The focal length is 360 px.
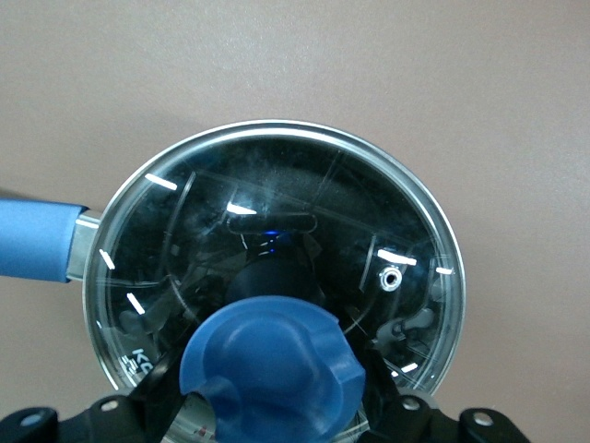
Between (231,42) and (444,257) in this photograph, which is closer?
(444,257)

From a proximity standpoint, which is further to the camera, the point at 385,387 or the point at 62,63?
the point at 62,63

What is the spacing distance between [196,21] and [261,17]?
0.126ft

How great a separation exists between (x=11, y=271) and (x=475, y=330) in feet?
0.945

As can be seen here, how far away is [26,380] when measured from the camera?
0.258 meters

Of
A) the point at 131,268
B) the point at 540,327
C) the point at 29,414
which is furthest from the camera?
the point at 540,327

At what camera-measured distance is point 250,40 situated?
0.704 feet

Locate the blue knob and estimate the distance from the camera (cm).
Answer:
(272,369), 11.6 cm

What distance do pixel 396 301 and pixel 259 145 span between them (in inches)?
3.73

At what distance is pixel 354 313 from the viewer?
0.555ft

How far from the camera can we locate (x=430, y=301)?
0.166 metres

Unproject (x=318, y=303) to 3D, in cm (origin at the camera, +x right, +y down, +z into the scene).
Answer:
(0.8, 3.0, 13.9)

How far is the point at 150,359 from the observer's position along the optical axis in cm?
15.8

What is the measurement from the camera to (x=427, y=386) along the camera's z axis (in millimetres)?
168

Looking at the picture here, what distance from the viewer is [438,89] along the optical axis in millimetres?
226

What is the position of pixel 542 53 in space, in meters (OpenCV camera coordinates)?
(0.154, -0.108, 0.223)

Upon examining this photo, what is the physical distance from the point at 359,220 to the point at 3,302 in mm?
251

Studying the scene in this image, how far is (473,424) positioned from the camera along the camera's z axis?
3.87 inches
